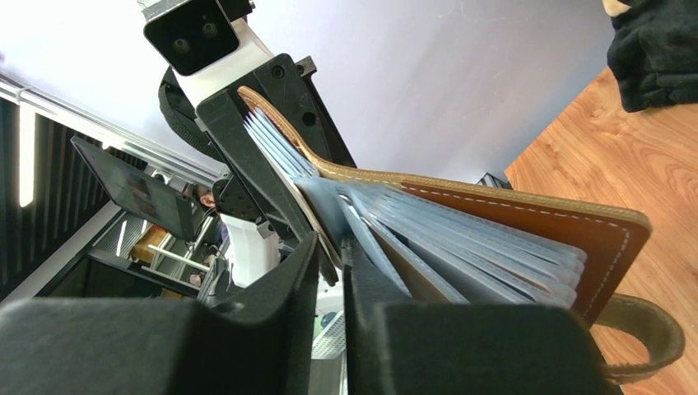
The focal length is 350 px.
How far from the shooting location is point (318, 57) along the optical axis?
60.3 centimetres

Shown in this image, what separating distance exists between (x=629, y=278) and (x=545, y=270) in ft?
1.200

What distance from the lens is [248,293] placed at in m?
0.085

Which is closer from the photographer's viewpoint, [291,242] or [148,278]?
[291,242]

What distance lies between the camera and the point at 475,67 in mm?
591

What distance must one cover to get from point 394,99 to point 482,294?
561 millimetres

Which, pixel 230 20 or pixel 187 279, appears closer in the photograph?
pixel 230 20

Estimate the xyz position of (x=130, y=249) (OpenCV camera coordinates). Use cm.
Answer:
(-251.3, 63.5, 410.7)

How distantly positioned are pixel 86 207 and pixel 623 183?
4807 mm

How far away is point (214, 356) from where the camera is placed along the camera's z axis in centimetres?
4.1

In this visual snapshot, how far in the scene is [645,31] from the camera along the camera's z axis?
398 mm

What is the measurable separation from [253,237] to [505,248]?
31.4 cm

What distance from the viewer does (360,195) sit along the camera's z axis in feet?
0.403

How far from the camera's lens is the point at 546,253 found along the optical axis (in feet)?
0.350

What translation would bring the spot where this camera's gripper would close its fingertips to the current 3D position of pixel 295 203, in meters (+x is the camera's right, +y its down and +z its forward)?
(-0.019, -0.015, 0.032)

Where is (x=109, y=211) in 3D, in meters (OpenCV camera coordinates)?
(-2.815, 0.187, 4.194)

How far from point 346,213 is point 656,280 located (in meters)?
0.387

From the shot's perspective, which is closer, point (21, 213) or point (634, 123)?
point (634, 123)

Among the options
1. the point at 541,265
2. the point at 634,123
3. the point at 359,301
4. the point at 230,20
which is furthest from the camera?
the point at 634,123

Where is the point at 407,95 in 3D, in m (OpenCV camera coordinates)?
(0.110, -0.178, 0.628)

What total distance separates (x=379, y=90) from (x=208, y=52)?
0.456 meters

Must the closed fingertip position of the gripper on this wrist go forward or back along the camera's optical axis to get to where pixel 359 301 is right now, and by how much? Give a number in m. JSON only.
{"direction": "back", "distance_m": 0.070}

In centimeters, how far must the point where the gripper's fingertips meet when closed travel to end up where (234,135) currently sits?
8.5

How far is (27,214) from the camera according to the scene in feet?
10.115

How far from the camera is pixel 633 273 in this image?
37.1cm

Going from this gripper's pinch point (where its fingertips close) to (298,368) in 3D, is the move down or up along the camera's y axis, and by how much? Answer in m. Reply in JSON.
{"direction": "down", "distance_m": 0.023}

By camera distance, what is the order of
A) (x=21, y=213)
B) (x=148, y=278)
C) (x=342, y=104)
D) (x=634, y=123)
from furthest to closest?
(x=148, y=278) → (x=21, y=213) → (x=342, y=104) → (x=634, y=123)
